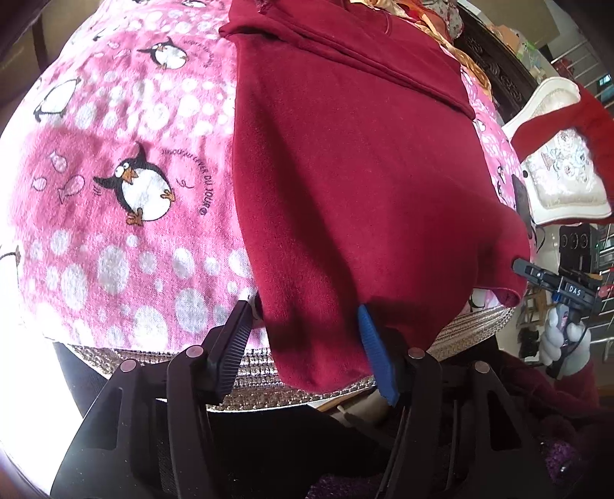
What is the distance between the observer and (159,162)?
0.119 meters

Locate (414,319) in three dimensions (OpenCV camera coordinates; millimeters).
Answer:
(74, 46, 142)

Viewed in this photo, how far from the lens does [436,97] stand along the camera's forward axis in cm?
24.6

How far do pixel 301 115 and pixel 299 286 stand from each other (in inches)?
4.96

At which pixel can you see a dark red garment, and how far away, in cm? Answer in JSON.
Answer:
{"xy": [345, 153], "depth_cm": 16.3}

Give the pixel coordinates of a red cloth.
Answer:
(596, 128)

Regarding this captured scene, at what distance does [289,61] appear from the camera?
0.553 ft

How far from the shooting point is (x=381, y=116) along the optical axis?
0.640ft

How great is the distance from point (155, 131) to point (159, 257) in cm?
8.9

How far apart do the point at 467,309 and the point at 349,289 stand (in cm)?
15.4

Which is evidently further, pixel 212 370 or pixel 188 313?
pixel 188 313

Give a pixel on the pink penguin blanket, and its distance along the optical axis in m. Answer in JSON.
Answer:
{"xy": [114, 153], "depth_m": 0.104}

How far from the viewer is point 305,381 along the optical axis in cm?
11.9

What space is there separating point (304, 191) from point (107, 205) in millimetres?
120

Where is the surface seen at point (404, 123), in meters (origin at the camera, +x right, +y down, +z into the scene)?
(0.105, -0.134, 0.206)

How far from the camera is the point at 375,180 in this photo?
0.163 m

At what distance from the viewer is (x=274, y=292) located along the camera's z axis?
0.118 m

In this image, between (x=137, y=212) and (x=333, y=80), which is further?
(x=333, y=80)

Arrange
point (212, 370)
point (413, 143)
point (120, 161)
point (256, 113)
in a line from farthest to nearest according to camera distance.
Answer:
point (413, 143) → point (256, 113) → point (120, 161) → point (212, 370)

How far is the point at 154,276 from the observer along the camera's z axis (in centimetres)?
10.2
